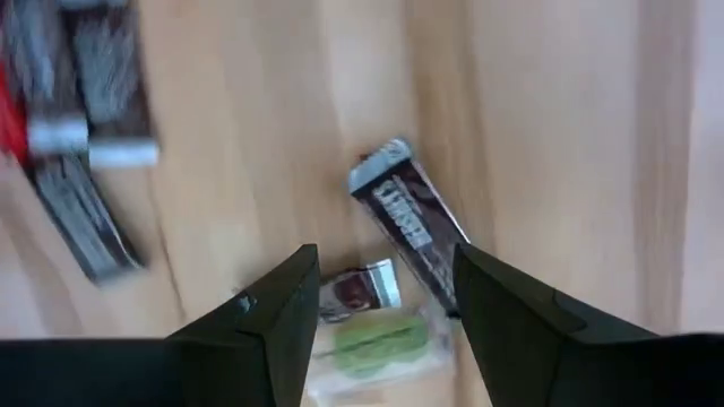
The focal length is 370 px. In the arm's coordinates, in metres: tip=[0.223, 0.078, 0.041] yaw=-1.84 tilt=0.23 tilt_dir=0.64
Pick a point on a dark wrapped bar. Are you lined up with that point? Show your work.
Dark wrapped bar: pixel (410, 219)
Spot straight below the gripper: (406, 225)
Offset right in the image ≈ 0.001 m
Offset up in the image ≈ 0.002 m
Image right, in the arm's axes = (cos(yaw), sin(yaw)) = (cos(-1.84), sin(-1.84)) = (-0.266, -0.964)
Image up, in the arm's axes = (-sin(yaw), cos(yaw)) = (0.964, -0.266)
Move = offset right × image right + offset up × image up = 0.001 × (-0.266, -0.964) + 0.002 × (0.964, -0.266) = (0.002, -0.001) m
Target = tip + move = (0.223, 0.078) + (0.002, -0.001) = (0.225, 0.077) m
Distance to move = √(0.002² + (-0.001)²) = 0.002 m
Lined up (within 0.02 m)? 0.002 < 0.02, so yes
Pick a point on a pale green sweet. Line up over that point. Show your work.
Pale green sweet: pixel (379, 341)
Spot straight below the gripper: (406, 225)
Offset right in the image ≈ -0.010 m
Offset up in the image ≈ -0.056 m
Image right, in the arm's axes = (cos(yaw), sin(yaw)) = (cos(-1.84), sin(-1.84)) = (-0.266, -0.964)
Image up, in the arm's axes = (-sin(yaw), cos(yaw)) = (0.964, -0.266)
Move = offset right × image right + offset up × image up = -0.010 × (-0.266, -0.964) + (-0.056) × (0.964, -0.266) = (-0.051, 0.025) m
Target = tip + move = (0.223, 0.078) + (-0.051, 0.025) = (0.172, 0.103) m
Distance to move = √((-0.051)² + 0.025²) = 0.057 m
Lined up already (within 0.02 m)? 0.057 ≥ 0.02, so no
